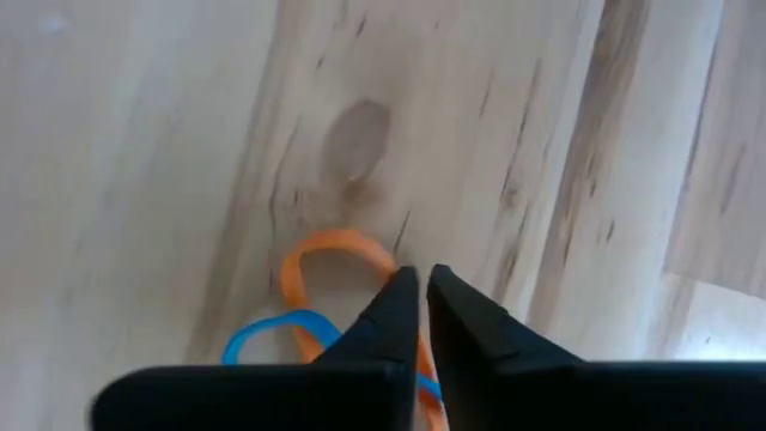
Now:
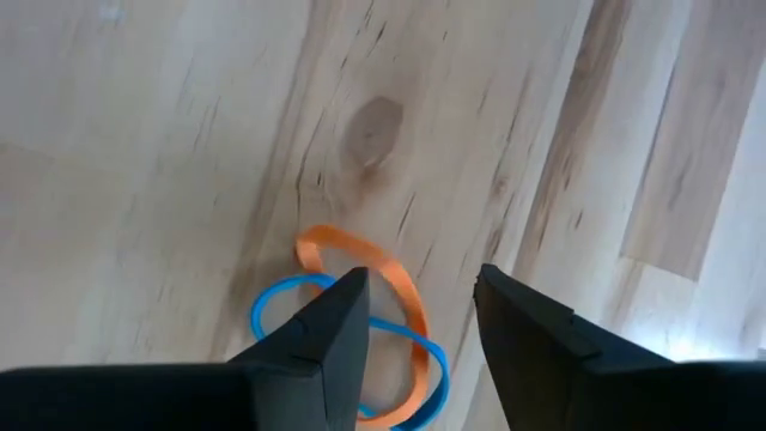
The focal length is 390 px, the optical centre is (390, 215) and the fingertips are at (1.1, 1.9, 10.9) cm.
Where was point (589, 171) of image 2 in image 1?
[619, 174]
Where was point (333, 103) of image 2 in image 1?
[309, 109]
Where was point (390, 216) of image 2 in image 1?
[383, 234]
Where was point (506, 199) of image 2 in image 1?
[521, 210]
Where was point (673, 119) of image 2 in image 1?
[717, 111]
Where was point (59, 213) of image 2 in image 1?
out of view
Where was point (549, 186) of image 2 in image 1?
[572, 192]
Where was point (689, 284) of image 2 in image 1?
[757, 302]
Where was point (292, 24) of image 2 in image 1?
[257, 25]
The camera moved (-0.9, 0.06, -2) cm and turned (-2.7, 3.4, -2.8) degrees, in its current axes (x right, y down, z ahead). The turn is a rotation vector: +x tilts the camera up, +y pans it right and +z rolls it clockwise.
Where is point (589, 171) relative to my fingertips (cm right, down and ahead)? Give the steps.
Match in image 1: (619, 174)
Lens distortion: small
With the camera's turn undone = (619, 174) rotated by (2.7, -3.4, 2.8) degrees = (592, 167)
Shift in y = 167 - 171 = -4 px, too small to triangulate
Depth by eye ≈ 15.1 cm
Right of the camera = (x - centre x) × depth / focal length = (589 - 390) × 15.1 / 390 = 7.7 cm
Down from the camera = (y - centre y) × depth / focal length = (171 - 215) × 15.1 / 390 = -1.7 cm
From the fingertips = (right, down, depth) - fingertips = (7.7, -1.7, 15.1) - (1.1, 1.9, 10.9) = (6.6, -3.6, 4.2) cm
Is that point where the fingertips would close? no
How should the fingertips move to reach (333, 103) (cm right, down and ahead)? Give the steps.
Match in image 1: (309, 109)
Lens distortion: small
With the camera's turn undone = (309, 109) rotated by (2.7, -3.4, 2.8) degrees = (289, 83)
Shift in x = 289 - 333 = -44 px
Pixels from centre = 289 - 390 = -101 px
Depth = (focal length × move right - pixels from centre × move ahead) / shift = (390 × (-0.9) - (-101) × (-2)) / (-44) = (-351 - 202) / (-44) = -553 / (-44) = 12.6 cm
Right of the camera = (x - centre x) × depth / focal length = (333 - 390) × 12.6 / 390 = -1.8 cm
Down from the camera = (y - centre y) × depth / focal length = (103 - 215) × 12.6 / 390 = -3.6 cm
From the fingertips = (right, down, depth) - fingertips = (-1.8, -3.6, 12.6) - (1.1, 1.9, 10.9) = (-2.9, -5.5, 1.7) cm
Is that point where the fingertips would close? no
